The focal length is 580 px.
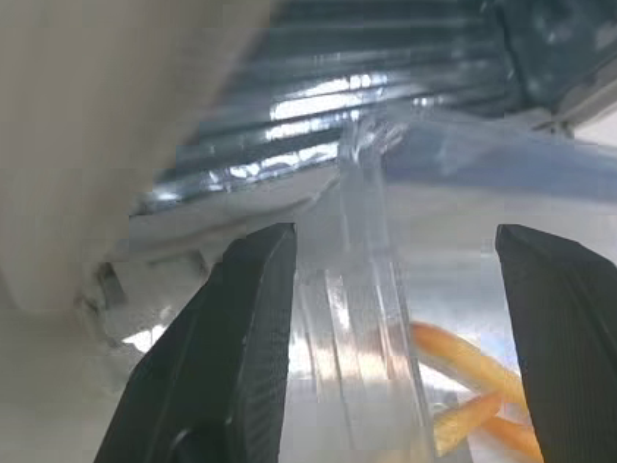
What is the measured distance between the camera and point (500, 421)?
0.672 feet

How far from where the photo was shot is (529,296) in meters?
0.085

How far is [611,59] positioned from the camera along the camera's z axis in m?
0.270

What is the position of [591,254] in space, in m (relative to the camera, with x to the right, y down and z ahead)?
(0.040, 0.003, 0.078)

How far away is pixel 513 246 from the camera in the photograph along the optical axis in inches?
3.61

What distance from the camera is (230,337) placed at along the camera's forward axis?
0.069 meters

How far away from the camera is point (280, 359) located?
84mm

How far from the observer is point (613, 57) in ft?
0.885

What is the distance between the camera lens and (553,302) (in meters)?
0.076

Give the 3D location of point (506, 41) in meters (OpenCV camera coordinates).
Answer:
(0.108, -0.104, 0.303)

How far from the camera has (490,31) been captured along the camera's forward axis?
289 mm

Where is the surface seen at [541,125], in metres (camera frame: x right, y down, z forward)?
(0.125, -0.057, 0.299)
